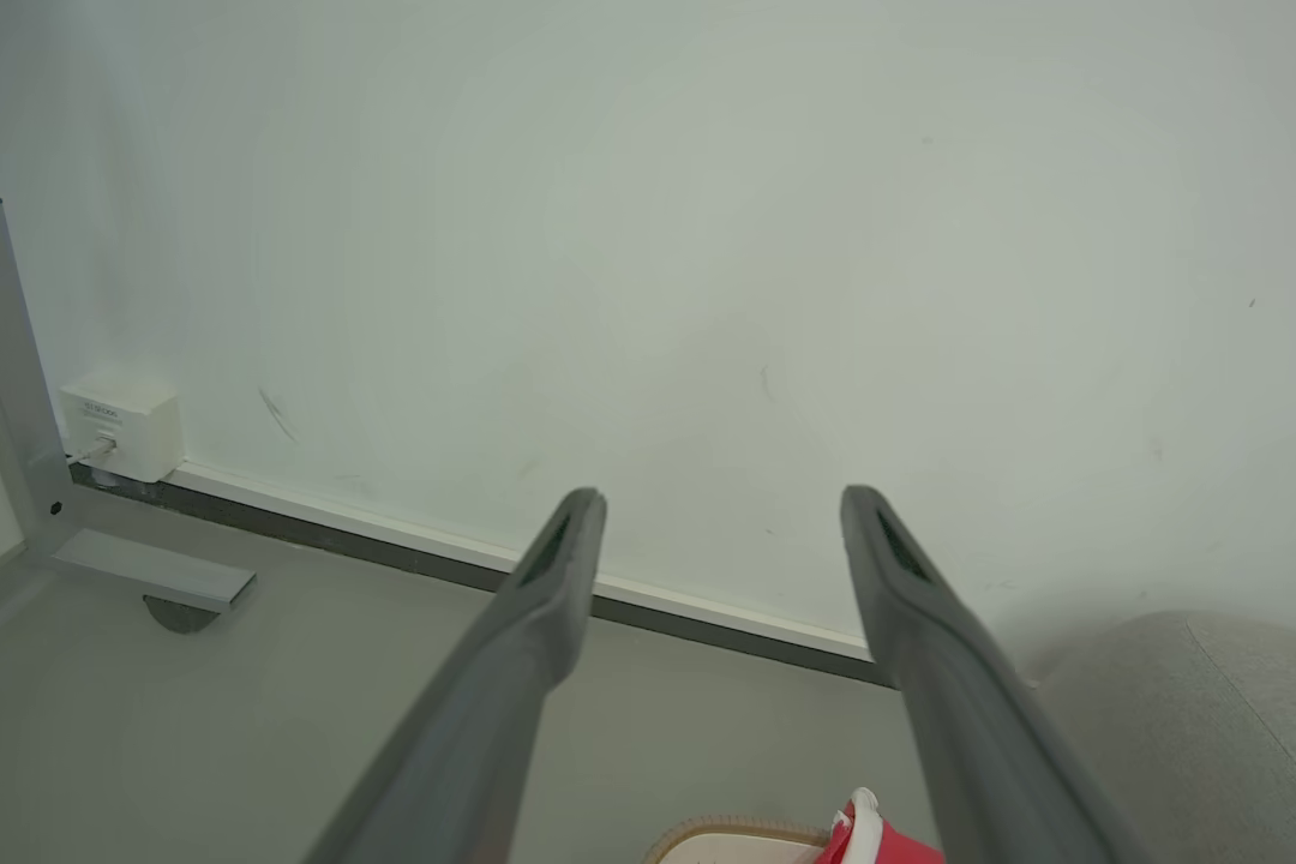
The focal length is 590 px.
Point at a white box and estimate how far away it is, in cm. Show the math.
Pixel: (118, 406)
Edges: (115, 373), (129, 476)
Span in pixels = √((129 - 115)² + (476 - 373)²) = 104 px
True span ≈ 10.7 cm
Distance from the camera = focal length · true span / span in pixels = 590 · 10.7 / 104 = 60.7 cm
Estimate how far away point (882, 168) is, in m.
0.485
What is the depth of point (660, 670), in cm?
71.7
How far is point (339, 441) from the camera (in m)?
0.624
